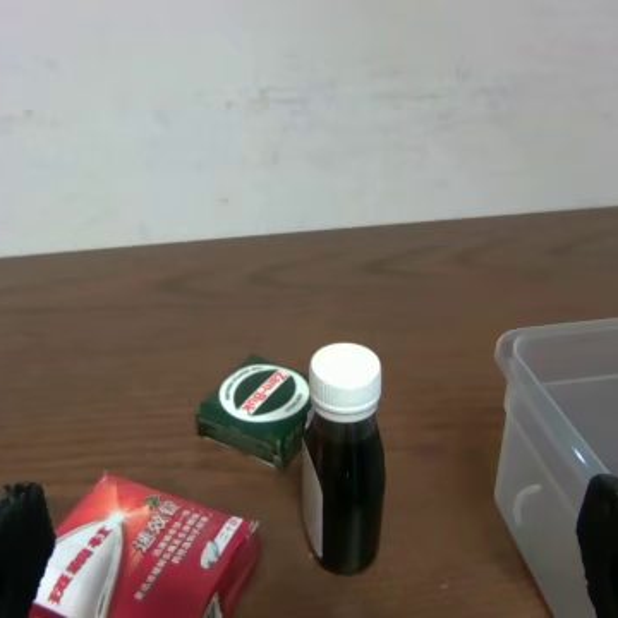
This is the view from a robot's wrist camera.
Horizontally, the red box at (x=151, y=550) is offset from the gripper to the left.
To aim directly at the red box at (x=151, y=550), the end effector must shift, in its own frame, down.
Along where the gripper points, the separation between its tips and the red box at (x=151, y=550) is 10 centimetres.
